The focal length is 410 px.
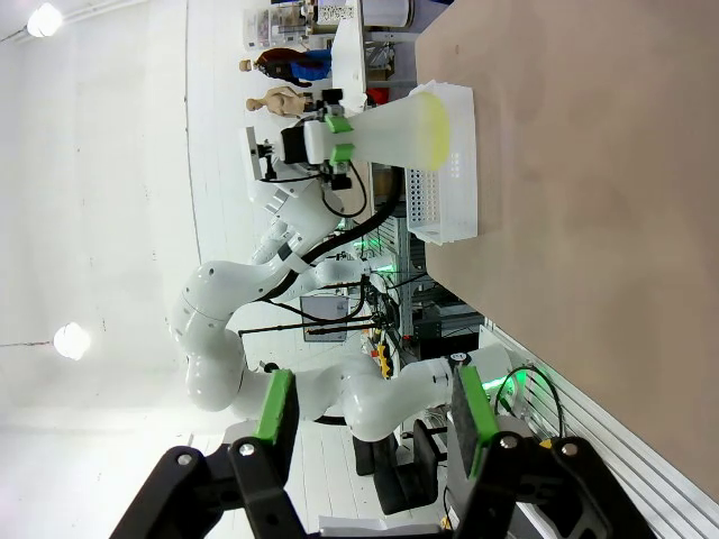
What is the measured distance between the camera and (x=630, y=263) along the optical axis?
0.344 m

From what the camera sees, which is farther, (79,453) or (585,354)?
(79,453)

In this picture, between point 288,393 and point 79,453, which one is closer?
point 288,393

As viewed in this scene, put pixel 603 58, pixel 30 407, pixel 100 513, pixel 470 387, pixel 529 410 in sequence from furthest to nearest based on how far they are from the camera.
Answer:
pixel 30 407, pixel 100 513, pixel 529 410, pixel 603 58, pixel 470 387

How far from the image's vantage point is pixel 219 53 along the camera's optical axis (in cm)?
427.9

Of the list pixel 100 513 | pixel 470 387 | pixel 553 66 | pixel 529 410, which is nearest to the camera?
pixel 470 387

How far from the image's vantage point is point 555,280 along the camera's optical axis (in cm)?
48.4

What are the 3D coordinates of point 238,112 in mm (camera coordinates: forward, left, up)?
(4534, 1491, 1995)

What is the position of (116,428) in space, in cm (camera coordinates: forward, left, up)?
(366.4, 267.6, -166.3)

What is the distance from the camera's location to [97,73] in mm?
3779

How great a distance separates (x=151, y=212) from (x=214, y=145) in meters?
1.120

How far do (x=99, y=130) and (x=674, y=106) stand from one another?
531.2cm

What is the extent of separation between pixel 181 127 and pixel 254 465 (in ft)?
16.686

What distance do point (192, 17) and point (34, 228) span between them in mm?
3307

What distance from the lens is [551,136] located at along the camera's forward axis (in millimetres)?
450

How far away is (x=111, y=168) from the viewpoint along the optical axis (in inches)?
162.90

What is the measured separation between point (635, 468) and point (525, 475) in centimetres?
59.1

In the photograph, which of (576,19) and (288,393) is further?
(576,19)

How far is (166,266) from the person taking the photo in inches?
182.39

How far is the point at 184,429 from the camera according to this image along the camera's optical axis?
3.847 meters

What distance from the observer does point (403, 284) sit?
1845 millimetres

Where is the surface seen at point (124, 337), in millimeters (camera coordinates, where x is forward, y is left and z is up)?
(4604, 3063, -790)

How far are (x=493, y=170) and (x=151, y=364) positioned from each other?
208.90 inches
